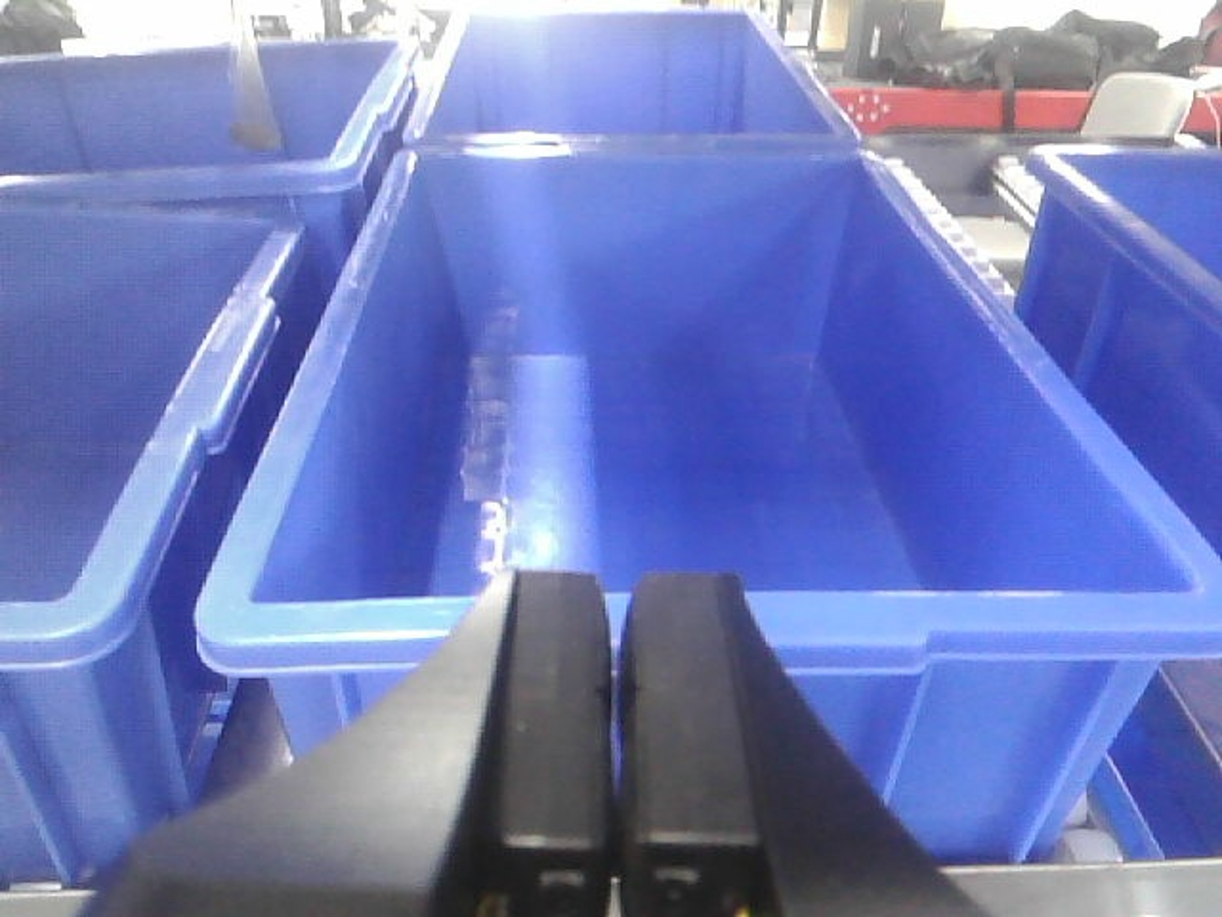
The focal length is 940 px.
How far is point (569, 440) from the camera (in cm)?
67.4
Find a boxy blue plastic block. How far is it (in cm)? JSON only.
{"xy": [663, 71], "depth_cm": 107.3}
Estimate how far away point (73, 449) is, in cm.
64.8
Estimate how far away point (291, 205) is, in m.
0.593
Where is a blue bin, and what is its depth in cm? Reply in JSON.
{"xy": [146, 371], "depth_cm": 62.7}
